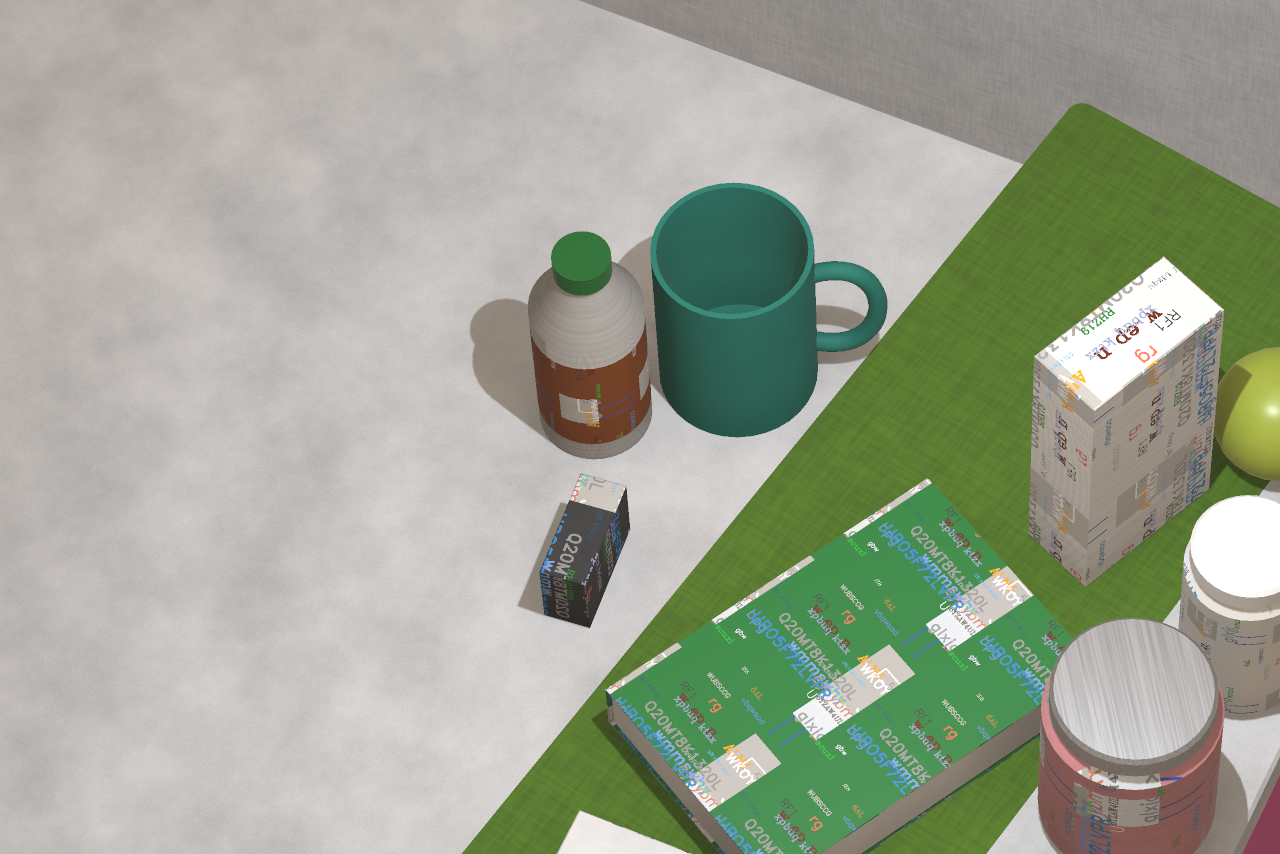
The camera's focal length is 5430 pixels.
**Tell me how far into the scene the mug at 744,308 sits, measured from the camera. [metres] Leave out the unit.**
2.85

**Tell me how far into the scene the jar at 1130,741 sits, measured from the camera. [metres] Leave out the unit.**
2.57

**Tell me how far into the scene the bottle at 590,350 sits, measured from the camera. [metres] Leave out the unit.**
2.72

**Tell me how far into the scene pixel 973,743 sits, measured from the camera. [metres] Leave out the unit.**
2.67

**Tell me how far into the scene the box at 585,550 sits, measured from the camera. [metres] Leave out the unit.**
2.73

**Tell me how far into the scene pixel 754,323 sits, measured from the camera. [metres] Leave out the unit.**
2.72

